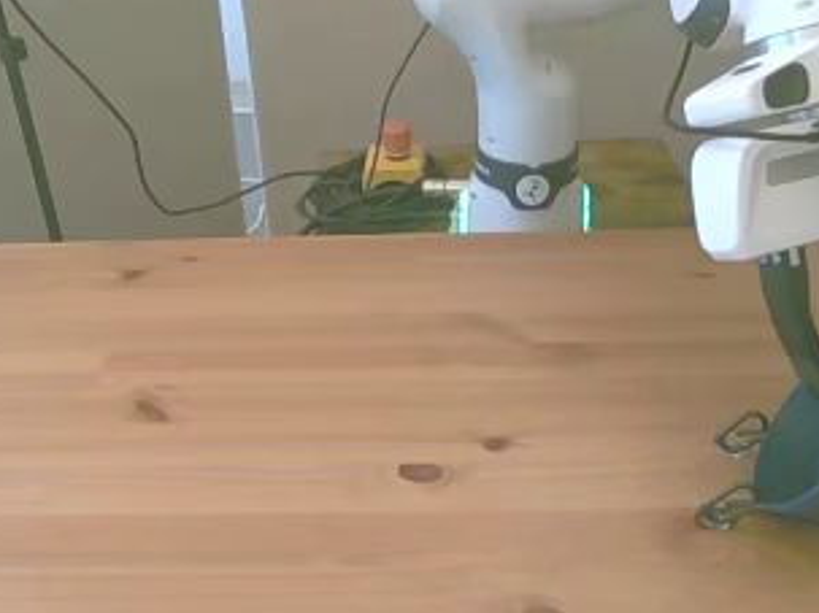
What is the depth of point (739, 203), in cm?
61.3
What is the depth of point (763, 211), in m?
0.62
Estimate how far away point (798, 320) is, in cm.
64.4
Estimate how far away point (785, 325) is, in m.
0.66
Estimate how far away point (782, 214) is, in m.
0.63
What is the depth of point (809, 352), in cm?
64.7
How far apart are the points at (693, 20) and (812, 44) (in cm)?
10.7
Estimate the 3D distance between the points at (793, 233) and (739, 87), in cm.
9.3
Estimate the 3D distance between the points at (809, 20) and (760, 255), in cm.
13.9
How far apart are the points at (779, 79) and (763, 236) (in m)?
0.09
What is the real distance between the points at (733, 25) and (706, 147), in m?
0.11
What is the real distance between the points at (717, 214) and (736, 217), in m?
0.01
